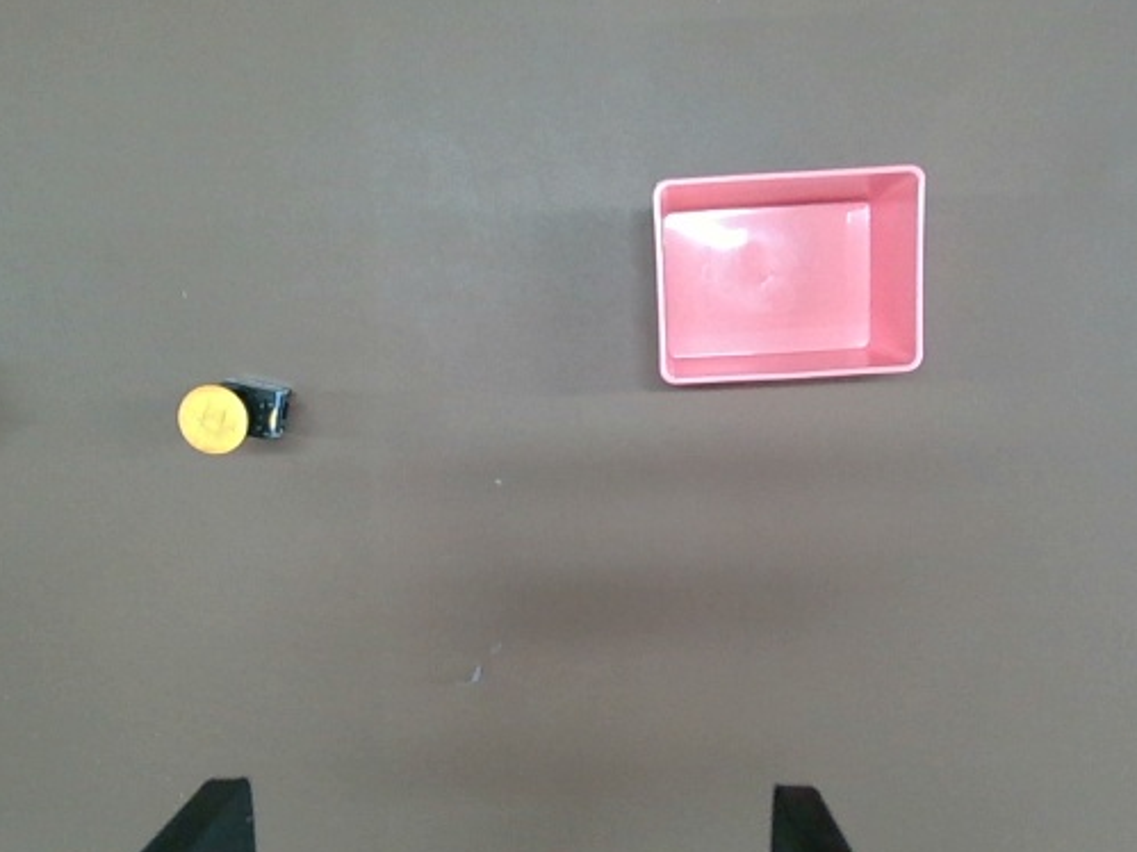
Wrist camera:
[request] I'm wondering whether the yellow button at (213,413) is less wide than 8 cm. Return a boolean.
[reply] True
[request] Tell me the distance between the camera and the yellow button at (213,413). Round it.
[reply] 49 cm.
